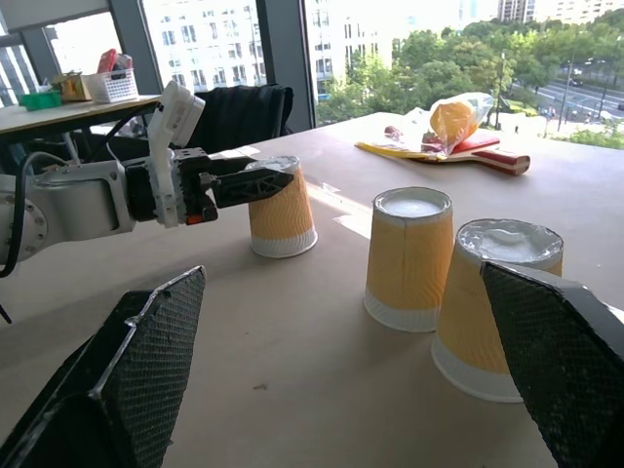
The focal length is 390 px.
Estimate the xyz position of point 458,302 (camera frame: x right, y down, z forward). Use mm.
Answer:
(87, 39, 221)

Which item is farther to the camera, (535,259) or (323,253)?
(323,253)

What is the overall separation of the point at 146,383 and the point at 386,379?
0.671 feet

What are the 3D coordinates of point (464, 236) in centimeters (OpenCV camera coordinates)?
(9.3, 0.1, 22.5)

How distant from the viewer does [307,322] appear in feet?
0.988

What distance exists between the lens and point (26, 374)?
279mm

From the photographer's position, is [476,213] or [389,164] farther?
[389,164]

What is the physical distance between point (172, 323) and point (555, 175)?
0.557 metres

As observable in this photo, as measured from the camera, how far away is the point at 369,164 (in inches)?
24.56

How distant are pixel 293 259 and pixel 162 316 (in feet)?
1.018

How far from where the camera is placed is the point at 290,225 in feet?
1.226

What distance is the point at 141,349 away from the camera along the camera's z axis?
6.8 centimetres

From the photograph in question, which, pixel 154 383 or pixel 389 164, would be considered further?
pixel 389 164

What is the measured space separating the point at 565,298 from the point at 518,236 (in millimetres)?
166

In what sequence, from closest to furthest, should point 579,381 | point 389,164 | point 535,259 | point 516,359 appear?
1. point 579,381
2. point 516,359
3. point 535,259
4. point 389,164

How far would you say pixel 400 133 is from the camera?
0.683m

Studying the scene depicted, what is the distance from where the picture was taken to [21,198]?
277 millimetres

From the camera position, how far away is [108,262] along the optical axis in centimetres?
41.5

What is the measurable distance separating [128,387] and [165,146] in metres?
0.266

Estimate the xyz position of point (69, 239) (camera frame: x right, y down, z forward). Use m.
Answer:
(-0.193, 0.004, 0.314)

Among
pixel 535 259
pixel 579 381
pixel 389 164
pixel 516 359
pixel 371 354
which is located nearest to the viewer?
pixel 579 381

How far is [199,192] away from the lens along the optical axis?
0.334 metres

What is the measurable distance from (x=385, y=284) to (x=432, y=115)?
0.412 meters
